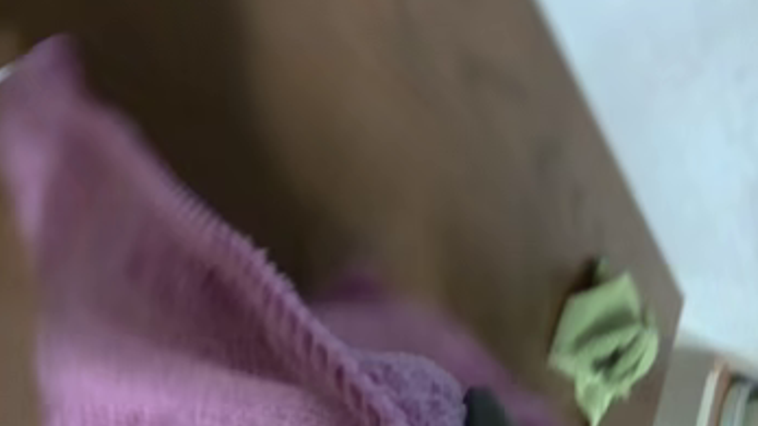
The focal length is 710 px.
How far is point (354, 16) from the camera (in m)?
0.395
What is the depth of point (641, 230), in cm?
84.7
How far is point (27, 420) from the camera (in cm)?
26.7
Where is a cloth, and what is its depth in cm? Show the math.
Position in the image: (601, 357)
Edges: (563, 310), (636, 379)
Apparent size = sqrt((636 - 563)^2 + (379 - 310)^2) = 100 px
Physical size: about 9.7 cm
Depth = focal length * physical size / apparent size = 710 * 9.7 / 100 = 68.9 cm
